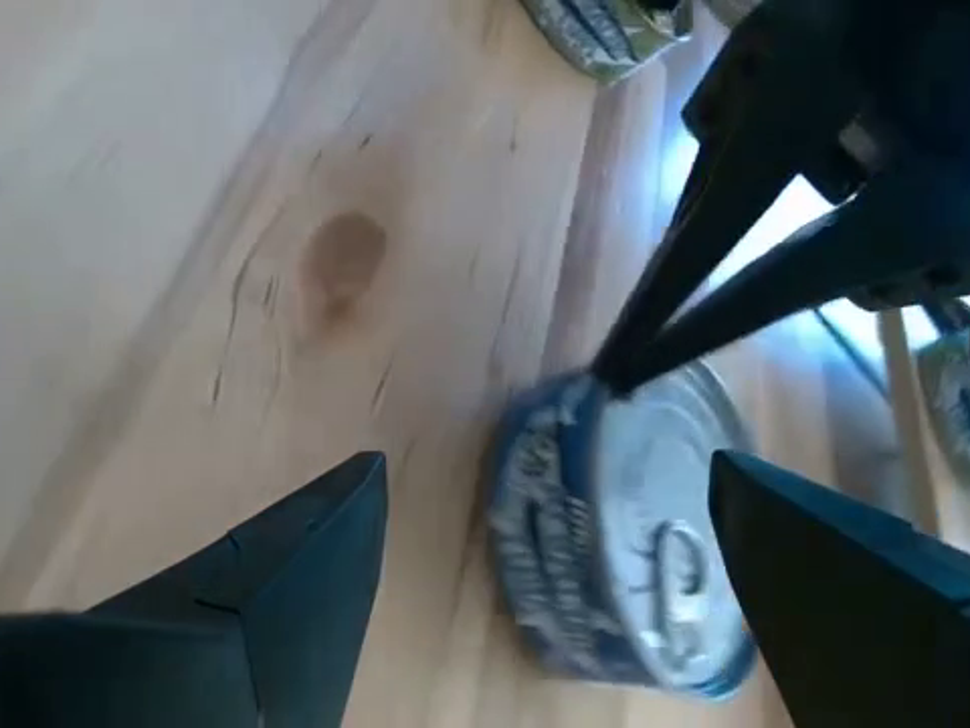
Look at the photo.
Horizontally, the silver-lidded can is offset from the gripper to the right.
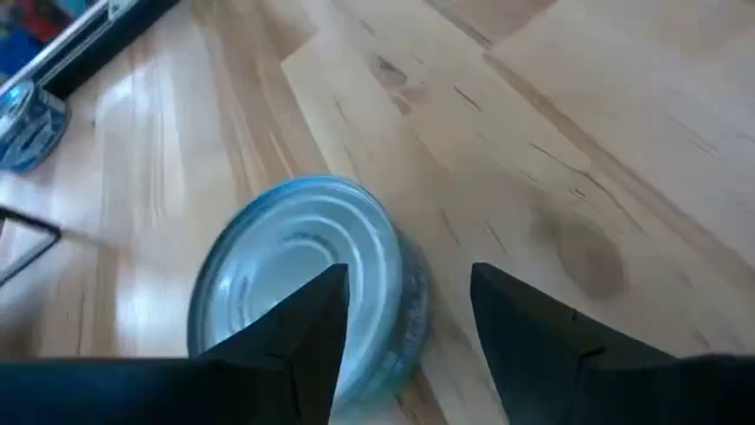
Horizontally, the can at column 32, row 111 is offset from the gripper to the left.
